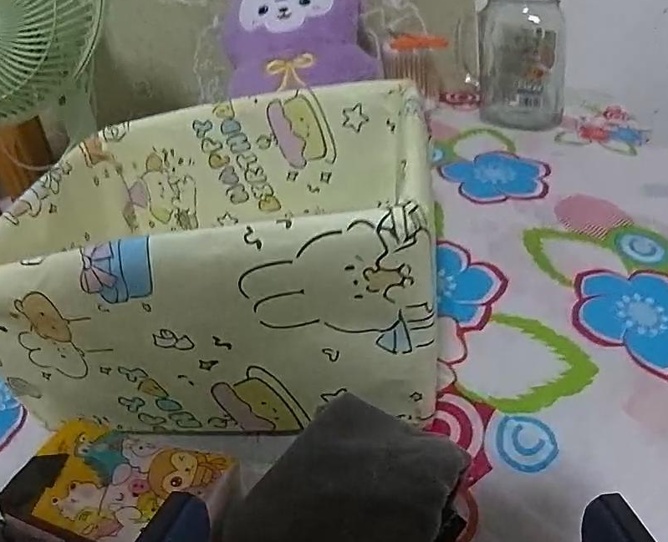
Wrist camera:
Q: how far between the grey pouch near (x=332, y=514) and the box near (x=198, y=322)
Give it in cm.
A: roughly 7 cm
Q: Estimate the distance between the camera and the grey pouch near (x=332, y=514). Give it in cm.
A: roughly 12 cm
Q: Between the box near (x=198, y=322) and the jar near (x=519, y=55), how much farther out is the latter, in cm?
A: roughly 24 cm
